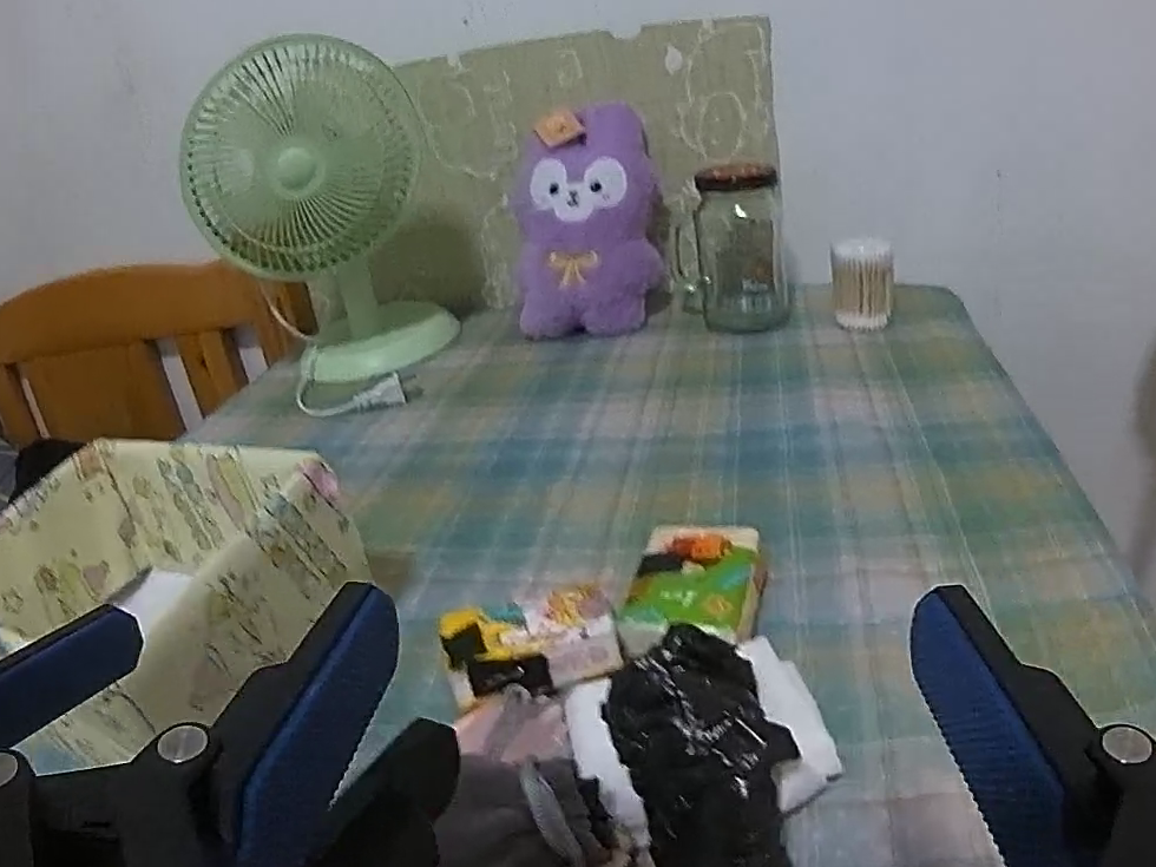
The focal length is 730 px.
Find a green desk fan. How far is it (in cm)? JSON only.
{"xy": [302, 140], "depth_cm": 51.6}
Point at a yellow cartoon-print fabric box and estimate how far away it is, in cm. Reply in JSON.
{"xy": [262, 534], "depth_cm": 25.7}
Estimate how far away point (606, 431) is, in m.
0.50
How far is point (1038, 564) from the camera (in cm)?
32.1
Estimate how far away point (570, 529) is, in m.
0.40
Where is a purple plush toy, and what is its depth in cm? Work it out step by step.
Location: (584, 199)
Opposite edges: (520, 224), (651, 216)
Size in pixels = √((651 − 520)² + (224 − 216)²) = 131 px
Actual size ≈ 12.2 cm
Depth = focal length × actual size ÷ size in pixels = 730 × 12.2 ÷ 131 = 68.0 cm
